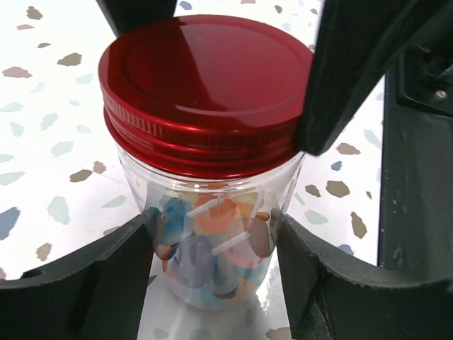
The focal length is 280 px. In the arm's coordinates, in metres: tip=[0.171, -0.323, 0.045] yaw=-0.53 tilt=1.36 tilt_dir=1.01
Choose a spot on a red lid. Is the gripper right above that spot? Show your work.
Red lid: at (203, 91)
Spot straight below the gripper: (215, 217)
Gap right in the picture ~ -0.011 m
Gap up in the picture ~ -0.002 m
Picture right, in the arm's axes = (cos(yaw), sin(yaw)) = (cos(-0.53), sin(-0.53)) = (0.863, -0.506)
Picture up, in the arm's axes = (-sin(yaw), cos(yaw)) = (0.506, 0.863)
Move = gap right * picture right + gap up * picture up = -0.011 * (0.863, -0.506) + (-0.002) * (0.506, 0.863) = (-0.011, 0.004) m
Goal = tip + move = (0.171, -0.323) + (-0.011, 0.004) = (0.160, -0.319) m
Distance to move = sqrt((-0.011)**2 + 0.004**2) = 0.012 m
Lined up (within 0.02 m)? 0.012 < 0.02, so yes
